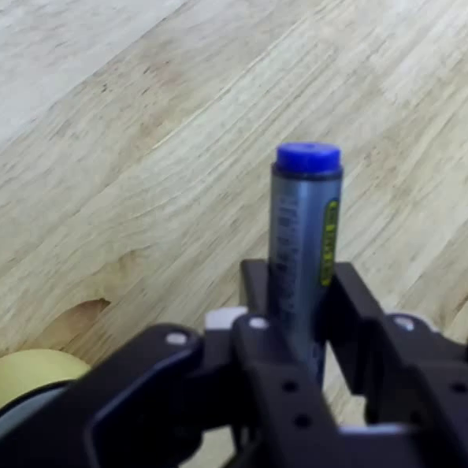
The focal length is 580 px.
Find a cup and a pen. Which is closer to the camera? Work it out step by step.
Cup: at (5, 384), depth ≈ 24.7 cm
Pen: at (304, 224), depth ≈ 15.1 cm
Depths: 15.1 < 24.7
Answer: pen
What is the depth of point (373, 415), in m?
0.132
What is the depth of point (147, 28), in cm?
32.6
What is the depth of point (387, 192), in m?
0.413
